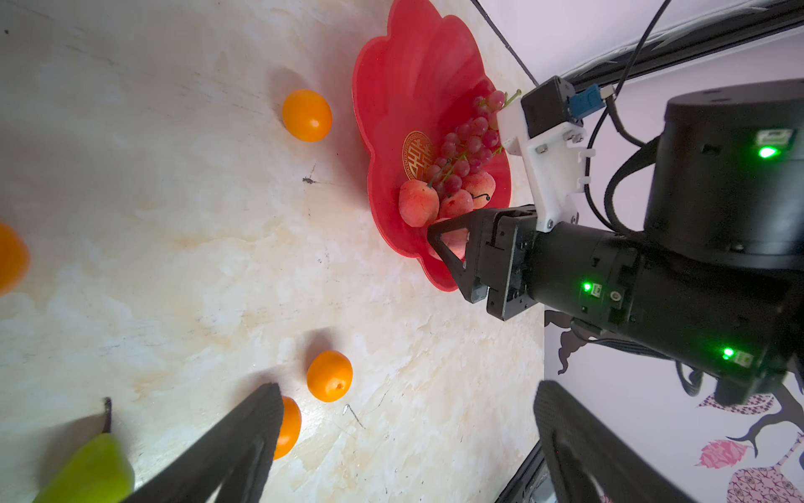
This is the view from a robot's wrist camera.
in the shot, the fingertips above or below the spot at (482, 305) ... below
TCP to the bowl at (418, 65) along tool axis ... 27 cm
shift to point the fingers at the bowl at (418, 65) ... 2 cm to the right; 11 cm up
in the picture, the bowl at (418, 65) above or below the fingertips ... above
